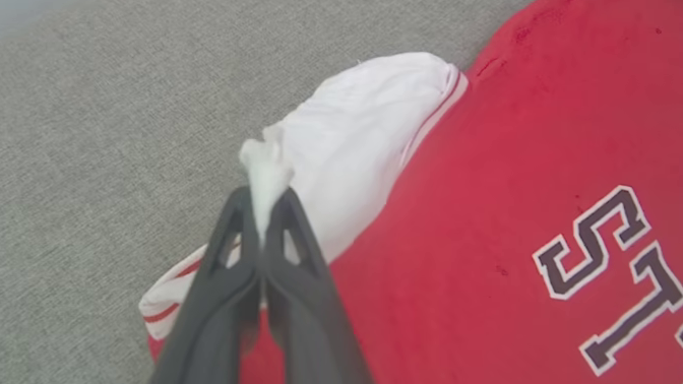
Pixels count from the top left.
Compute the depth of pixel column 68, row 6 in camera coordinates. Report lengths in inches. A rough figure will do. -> 11 inches
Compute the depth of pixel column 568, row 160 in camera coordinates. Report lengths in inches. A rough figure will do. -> 10 inches
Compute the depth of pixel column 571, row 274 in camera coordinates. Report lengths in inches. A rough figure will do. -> 9 inches
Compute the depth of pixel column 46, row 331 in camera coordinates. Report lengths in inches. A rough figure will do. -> 8 inches
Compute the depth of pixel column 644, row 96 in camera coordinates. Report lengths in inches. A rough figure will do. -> 11 inches
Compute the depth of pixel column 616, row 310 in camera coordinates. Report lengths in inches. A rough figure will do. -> 9 inches
